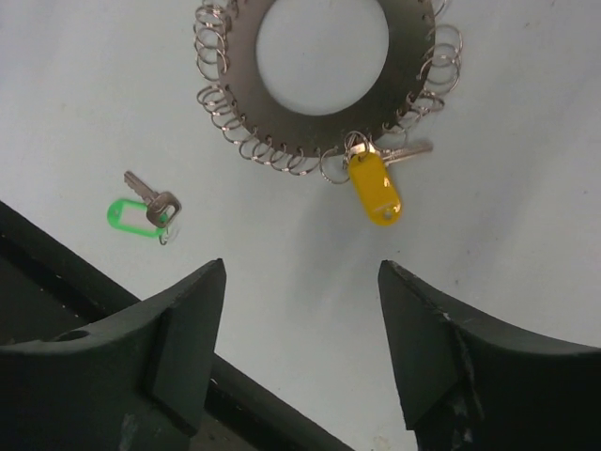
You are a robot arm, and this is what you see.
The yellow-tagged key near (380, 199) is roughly 2.3 centimeters across.
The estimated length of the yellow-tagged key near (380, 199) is 4.9 centimeters.
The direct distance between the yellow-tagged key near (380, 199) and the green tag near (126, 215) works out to 18.7 centimeters.
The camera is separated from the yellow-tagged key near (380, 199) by 23.1 centimeters.
